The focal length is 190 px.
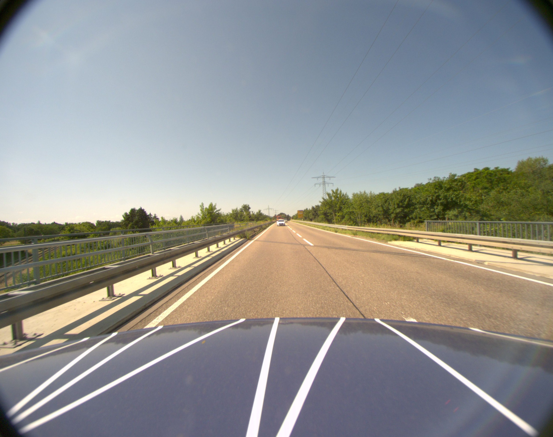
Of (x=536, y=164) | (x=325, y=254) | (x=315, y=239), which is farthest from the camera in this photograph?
(x=536, y=164)

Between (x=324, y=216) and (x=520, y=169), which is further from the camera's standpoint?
(x=520, y=169)

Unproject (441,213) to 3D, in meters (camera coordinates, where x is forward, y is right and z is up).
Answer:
(16.12, 13.57, 0.58)

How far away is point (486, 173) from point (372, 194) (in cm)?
2073

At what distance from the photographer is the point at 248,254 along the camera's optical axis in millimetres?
9280

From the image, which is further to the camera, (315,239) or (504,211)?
(504,211)

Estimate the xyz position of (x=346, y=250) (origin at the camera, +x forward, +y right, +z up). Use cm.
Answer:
(1005, 355, -156)

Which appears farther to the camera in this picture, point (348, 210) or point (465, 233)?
point (348, 210)

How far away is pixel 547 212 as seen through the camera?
14675 millimetres

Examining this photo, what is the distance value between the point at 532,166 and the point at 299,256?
9167cm

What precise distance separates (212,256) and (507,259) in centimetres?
1086

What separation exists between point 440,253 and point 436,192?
1149cm

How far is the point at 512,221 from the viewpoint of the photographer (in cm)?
1644

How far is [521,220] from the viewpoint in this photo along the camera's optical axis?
15156 millimetres

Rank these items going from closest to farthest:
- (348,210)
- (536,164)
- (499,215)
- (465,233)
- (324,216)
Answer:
(465,233) < (499,215) < (348,210) < (324,216) < (536,164)

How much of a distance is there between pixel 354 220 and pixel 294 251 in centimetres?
2534

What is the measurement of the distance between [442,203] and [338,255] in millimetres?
12956

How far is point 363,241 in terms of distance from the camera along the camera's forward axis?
14.3 m

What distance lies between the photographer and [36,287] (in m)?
4.76

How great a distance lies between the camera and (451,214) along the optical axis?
17.5 meters

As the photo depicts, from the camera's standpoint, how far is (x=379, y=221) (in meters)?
32.9

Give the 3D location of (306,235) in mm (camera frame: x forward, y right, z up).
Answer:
(20486, 3031, -1590)

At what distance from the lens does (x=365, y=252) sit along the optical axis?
950 centimetres
